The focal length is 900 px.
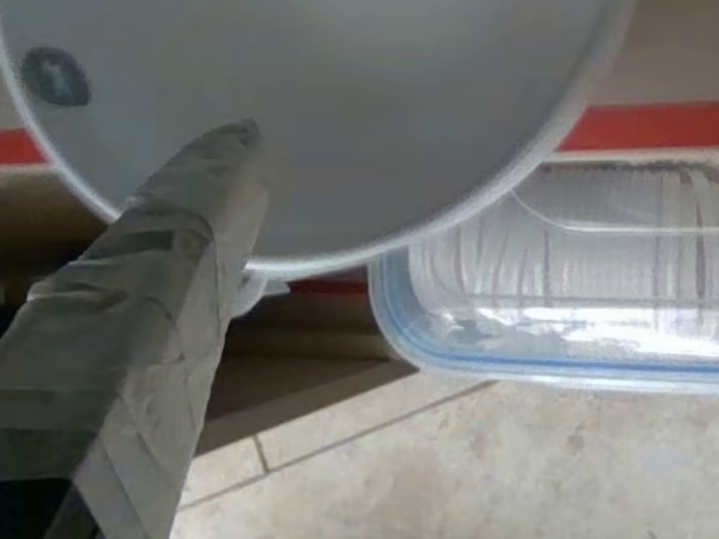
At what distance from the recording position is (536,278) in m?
0.39

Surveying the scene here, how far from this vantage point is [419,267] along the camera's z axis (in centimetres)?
41.4

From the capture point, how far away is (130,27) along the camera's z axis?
182mm

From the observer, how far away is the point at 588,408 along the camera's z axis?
0.68 metres

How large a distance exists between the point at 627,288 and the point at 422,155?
0.24m

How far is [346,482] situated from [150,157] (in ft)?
2.06

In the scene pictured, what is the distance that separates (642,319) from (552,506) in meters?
0.36

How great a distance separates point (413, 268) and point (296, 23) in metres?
0.24

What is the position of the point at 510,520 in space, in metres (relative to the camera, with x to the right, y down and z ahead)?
(0.119, 0.193, 0.706)

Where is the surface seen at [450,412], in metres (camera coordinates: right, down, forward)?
(0.075, 0.113, 0.729)

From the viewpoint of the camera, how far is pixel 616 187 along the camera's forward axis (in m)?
0.39

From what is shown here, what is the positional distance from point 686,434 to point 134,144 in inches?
22.35

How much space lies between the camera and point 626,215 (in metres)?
0.39

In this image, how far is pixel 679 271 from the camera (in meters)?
0.37

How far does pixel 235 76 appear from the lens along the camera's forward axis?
0.604ft

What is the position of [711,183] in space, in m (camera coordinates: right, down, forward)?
(0.156, -0.038, 0.379)

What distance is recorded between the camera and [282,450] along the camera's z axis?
2.621ft
